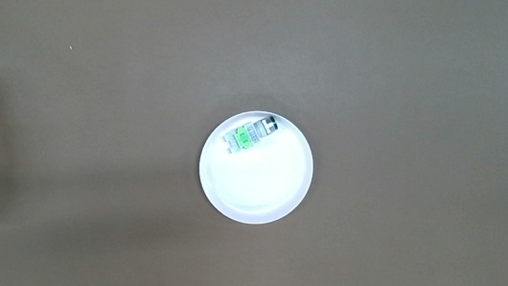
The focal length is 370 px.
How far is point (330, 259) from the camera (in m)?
0.641
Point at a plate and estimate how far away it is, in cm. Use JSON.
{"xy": [255, 184], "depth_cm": 61.8}
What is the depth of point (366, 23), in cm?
58.9
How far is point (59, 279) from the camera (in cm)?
63.8
